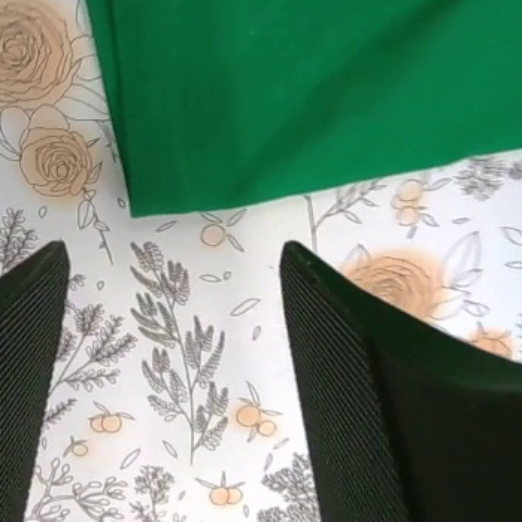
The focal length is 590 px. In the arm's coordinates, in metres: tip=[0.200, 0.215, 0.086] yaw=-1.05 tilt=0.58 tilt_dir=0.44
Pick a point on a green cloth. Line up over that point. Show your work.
Green cloth: at (334, 0)
Going straight down, the gripper lands at: (165, 182)
Offset right in the image ≈ 0.055 m
Offset up in the image ≈ 0.062 m
Image right, in the arm's axes = (cos(yaw), sin(yaw)) = (cos(-1.05), sin(-1.05)) = (0.498, -0.867)
Image up, in the arm's axes = (-sin(yaw), cos(yaw)) = (0.867, 0.498)
Move = offset right × image right + offset up × image up = 0.055 × (0.498, -0.867) + 0.062 × (0.867, 0.498) = (0.081, -0.017) m
Target = tip + move = (0.200, 0.215) + (0.081, -0.017) = (0.281, 0.198) m
Distance to move = √(0.081² + (-0.017)²) = 0.083 m
Already lined up (within 0.02 m)? 0.083 ≥ 0.02, so no
